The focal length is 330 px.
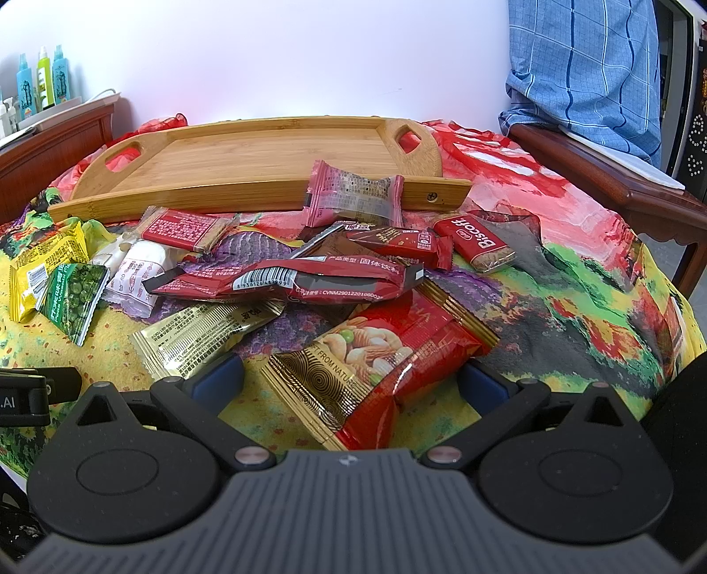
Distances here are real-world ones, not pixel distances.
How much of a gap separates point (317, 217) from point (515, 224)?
143 mm

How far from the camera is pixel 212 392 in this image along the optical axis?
0.102m

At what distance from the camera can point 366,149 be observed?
1.119 feet

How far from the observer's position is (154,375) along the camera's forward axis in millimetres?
128

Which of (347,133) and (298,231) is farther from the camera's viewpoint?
(347,133)

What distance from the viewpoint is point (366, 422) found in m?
0.104

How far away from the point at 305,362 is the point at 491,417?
0.072 meters

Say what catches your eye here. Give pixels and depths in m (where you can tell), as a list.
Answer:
- bamboo tray (265, 155): 0.318 m
- blue checked shirt (583, 66): 0.486 m
- pink packet (354, 197): 0.207 m
- Biscoff biscuit (482, 243): 0.203 m
- long dark red packet (287, 283): 0.140 m
- yellow packet (40, 270)

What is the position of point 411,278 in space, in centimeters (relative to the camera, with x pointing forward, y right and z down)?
(13.9, 2.6, -0.1)

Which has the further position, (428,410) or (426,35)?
(426,35)

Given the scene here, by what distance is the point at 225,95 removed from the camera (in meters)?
0.632

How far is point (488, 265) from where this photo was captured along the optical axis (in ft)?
0.623

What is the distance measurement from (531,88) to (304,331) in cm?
68.4

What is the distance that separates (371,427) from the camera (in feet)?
0.341

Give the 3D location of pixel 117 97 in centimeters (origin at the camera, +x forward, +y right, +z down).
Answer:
(56.6, -57.0, -45.3)

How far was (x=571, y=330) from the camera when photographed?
0.536 ft

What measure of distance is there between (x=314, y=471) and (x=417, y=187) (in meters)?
0.212

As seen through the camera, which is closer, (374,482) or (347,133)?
(374,482)
